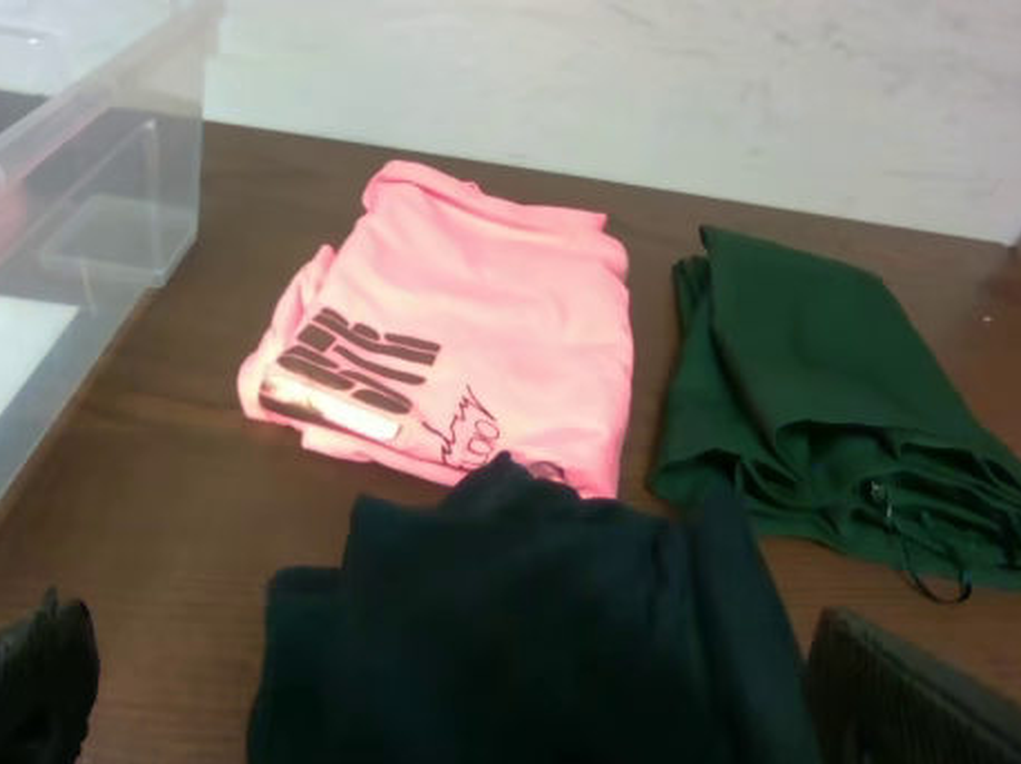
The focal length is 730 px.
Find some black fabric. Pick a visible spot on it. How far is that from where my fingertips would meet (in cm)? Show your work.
Where the fingertips would meet: at (446, 663), depth ≈ 9.5 cm
Black fabric: at (536, 649), depth ≈ 24.3 cm
Ahead = object depth − fingertip depth = 24.3 − 9.5 = 14.8 cm
Right of the fingertips ≈ 3.0 cm
Down from the fingertips ≈ 5.0 cm
Distance = √(ahead² + right² + down²) = √(14.8² + 3.0² + 5.0²) = 15.9 cm
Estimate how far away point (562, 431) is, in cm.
32.6
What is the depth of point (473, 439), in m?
0.312
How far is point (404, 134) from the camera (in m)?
0.588
